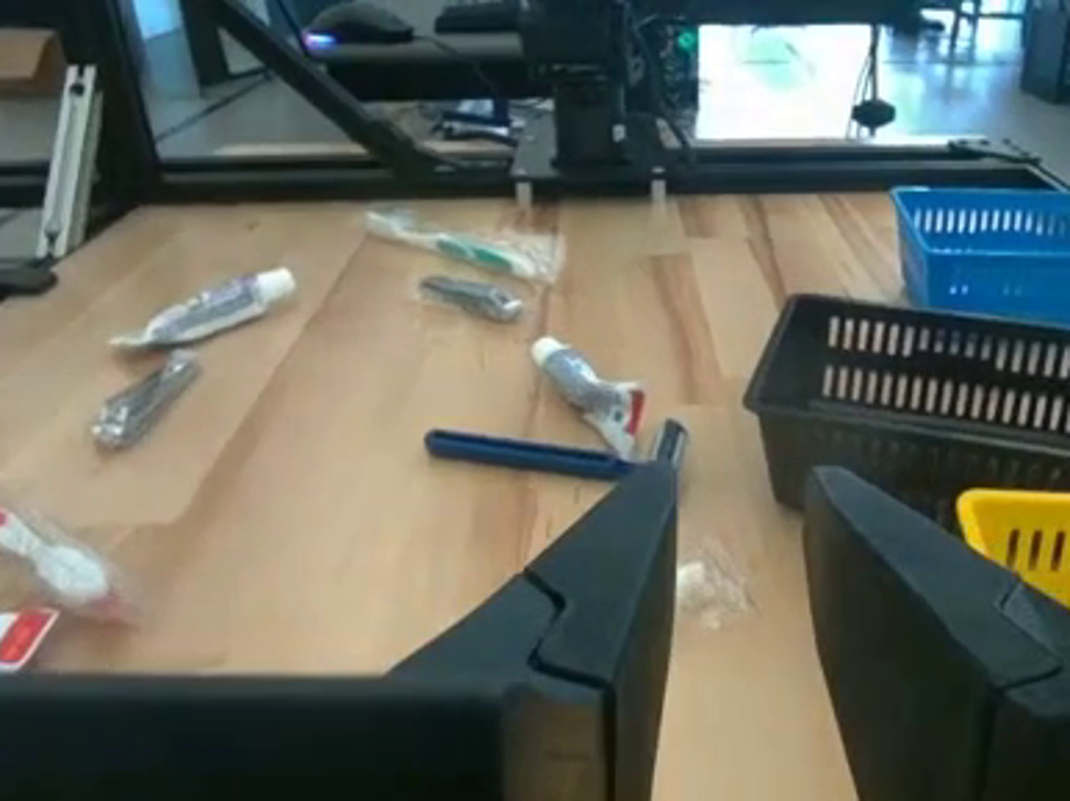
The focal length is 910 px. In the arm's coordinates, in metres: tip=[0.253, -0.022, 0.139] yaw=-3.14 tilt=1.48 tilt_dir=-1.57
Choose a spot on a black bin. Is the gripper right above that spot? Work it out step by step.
Black bin: at (930, 397)
Spot straight below the gripper: below the image
Error right in the image ≈ 0.110 m
Error up in the image ≈ 0.281 m
Image right, in the arm's axes = (cos(yaw), sin(yaw)) = (cos(-3.14), sin(-3.14)) = (-1.000, -0.002)
Image up, in the arm's axes = (-sin(yaw), cos(yaw)) = (0.002, -1.000)
Move = error right · image right + error up · image up = 0.110 · (-1.000, -0.002) + 0.281 · (0.002, -1.000) = (-0.109, -0.281) m
Goal = tip + move = (0.253, -0.022) + (-0.109, -0.281) = (0.144, -0.303) m
Length of the move = √((-0.109)² + (-0.281)²) = 0.301 m
Lined up (within 0.02 m)? 0.301 ≥ 0.02, so no
